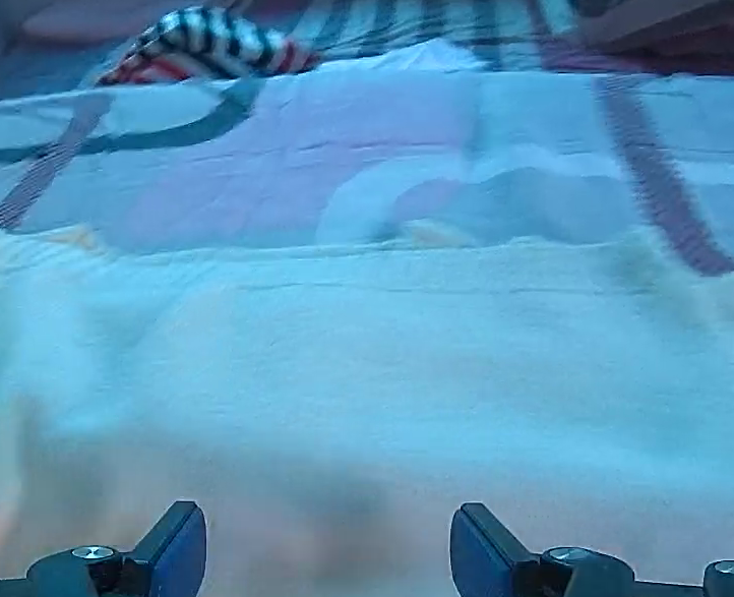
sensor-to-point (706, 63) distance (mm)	1124
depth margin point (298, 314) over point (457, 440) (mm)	52
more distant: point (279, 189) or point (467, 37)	point (467, 37)
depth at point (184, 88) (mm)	476
